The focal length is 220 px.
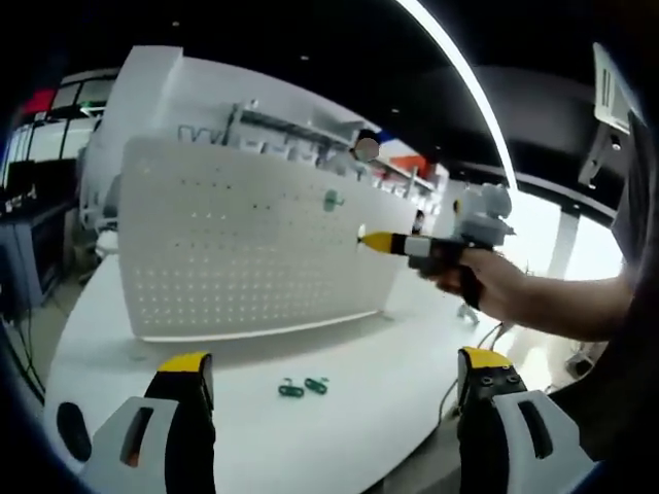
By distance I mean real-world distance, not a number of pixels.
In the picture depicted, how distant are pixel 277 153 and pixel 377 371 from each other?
2.24 meters

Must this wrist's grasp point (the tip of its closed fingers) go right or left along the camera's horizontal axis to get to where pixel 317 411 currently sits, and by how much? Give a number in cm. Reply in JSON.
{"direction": "left", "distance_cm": 2.2}

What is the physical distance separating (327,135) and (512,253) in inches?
186.58

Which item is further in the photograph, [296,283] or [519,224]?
[519,224]

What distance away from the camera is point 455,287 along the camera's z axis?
0.26m

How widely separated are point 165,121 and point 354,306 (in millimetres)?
2810

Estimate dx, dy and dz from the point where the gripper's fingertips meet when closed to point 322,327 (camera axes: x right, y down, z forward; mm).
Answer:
(-23, 147, 422)

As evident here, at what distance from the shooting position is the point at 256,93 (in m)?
2.16

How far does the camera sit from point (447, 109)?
92.60 inches

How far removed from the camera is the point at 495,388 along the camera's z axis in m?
0.06

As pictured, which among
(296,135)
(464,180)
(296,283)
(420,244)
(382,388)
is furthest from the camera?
(464,180)

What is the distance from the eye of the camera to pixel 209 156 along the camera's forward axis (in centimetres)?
27.8

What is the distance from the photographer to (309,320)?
1.722 ft

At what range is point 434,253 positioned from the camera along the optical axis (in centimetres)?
22.3

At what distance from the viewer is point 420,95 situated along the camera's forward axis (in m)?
2.21

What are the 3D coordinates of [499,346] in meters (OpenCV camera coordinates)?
(0.614, 0.347, 0.573)

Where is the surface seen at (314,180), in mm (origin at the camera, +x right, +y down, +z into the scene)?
(-35, -136, 403)

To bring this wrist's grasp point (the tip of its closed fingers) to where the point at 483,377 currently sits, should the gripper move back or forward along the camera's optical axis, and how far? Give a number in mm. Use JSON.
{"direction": "back", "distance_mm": 57}

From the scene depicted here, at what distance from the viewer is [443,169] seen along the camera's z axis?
4714 mm

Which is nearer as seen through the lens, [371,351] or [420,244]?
[420,244]

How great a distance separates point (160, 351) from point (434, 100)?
3447mm

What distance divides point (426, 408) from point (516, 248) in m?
5.40

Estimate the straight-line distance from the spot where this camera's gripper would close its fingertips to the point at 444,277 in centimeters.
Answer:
19.7

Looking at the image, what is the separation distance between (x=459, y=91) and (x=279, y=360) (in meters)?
3.16

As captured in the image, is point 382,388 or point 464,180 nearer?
point 382,388

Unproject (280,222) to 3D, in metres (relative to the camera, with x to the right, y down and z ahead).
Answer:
(-0.096, -0.054, 0.394)

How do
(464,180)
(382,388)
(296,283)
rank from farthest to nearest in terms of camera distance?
(464,180) > (296,283) > (382,388)
